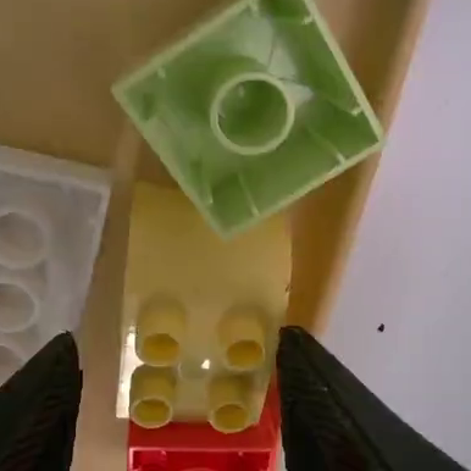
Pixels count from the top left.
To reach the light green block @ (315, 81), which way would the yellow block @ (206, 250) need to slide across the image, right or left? right
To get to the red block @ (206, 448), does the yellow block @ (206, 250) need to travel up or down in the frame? down
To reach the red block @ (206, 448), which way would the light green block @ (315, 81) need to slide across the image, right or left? left
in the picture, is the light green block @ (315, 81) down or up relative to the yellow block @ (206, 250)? up
